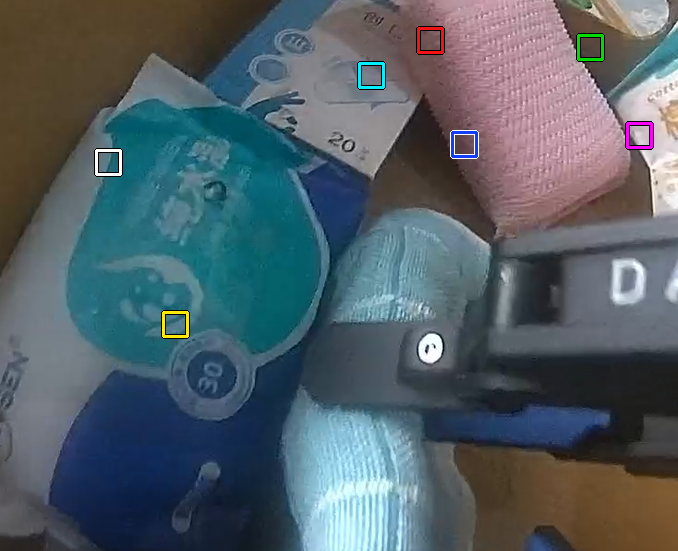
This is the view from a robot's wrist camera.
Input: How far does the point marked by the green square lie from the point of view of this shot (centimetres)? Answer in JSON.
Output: {"result_cm": 30.1}
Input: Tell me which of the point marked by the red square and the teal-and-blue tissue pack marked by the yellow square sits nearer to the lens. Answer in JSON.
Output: {"result": "teal-and-blue tissue pack marked by the yellow square"}
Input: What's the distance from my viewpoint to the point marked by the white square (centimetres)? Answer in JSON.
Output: {"result_cm": 16.1}
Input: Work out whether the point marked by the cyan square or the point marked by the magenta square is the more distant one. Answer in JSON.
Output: {"result": "point marked by the magenta square"}
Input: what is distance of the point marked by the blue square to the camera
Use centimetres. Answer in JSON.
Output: {"result_cm": 24.7}
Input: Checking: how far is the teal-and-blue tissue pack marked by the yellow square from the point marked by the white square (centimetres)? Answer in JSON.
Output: {"result_cm": 4.4}
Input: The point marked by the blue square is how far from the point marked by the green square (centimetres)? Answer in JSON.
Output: {"result_cm": 10.9}
